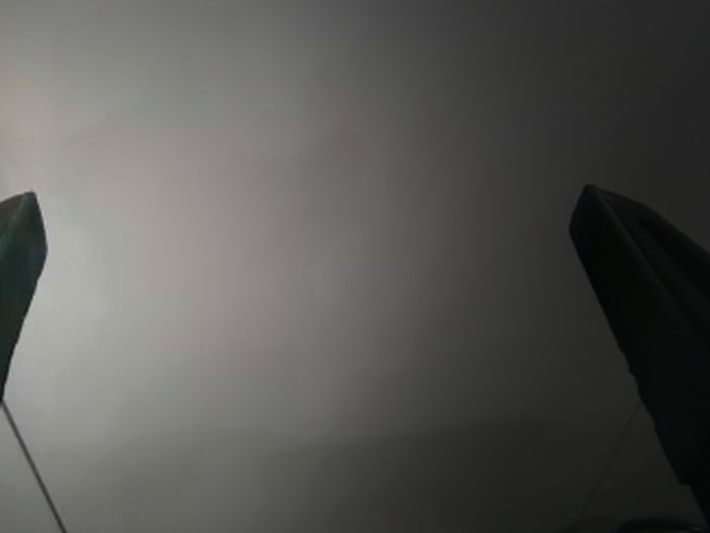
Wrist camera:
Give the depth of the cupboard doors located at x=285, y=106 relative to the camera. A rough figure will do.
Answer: Approximately 0.31 m.
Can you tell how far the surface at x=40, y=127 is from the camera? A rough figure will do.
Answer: Approximately 0.29 m.
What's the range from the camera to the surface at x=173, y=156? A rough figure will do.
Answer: Approximately 0.31 m.
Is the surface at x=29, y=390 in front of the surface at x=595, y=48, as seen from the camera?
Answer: No.
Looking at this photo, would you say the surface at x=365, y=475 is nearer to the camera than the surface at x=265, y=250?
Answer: No.
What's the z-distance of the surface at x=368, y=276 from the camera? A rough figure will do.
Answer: Approximately 0.39 m.
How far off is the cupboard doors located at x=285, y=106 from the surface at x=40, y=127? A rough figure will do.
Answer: Approximately 0.11 m.
